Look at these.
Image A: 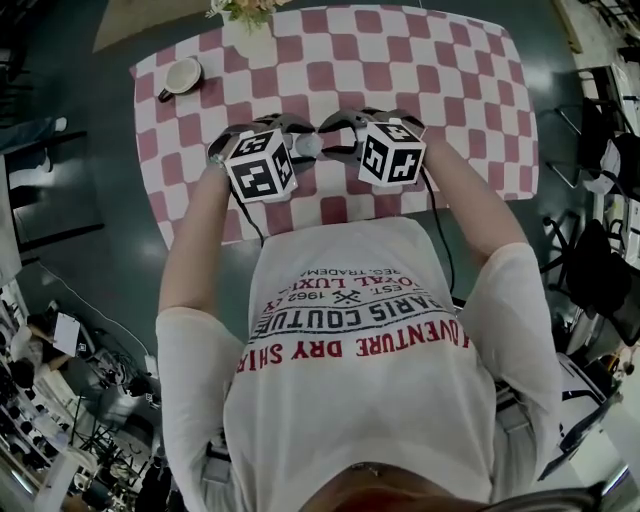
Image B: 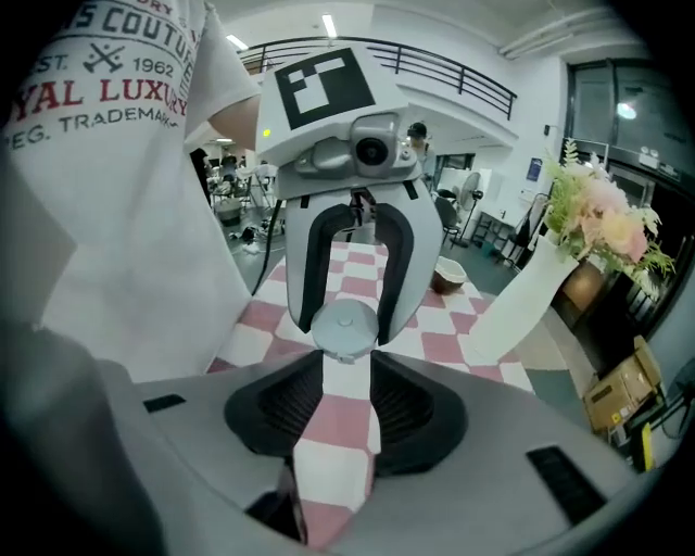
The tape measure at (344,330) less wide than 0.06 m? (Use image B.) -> Yes.
